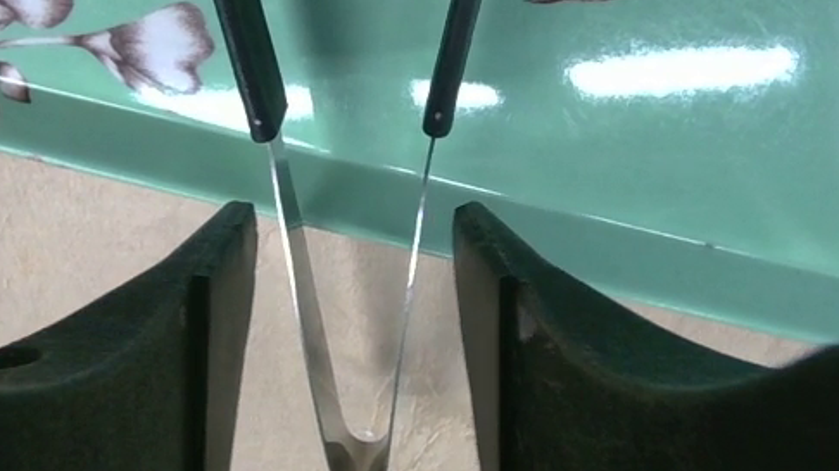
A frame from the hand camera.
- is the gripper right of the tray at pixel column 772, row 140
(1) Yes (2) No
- (2) No
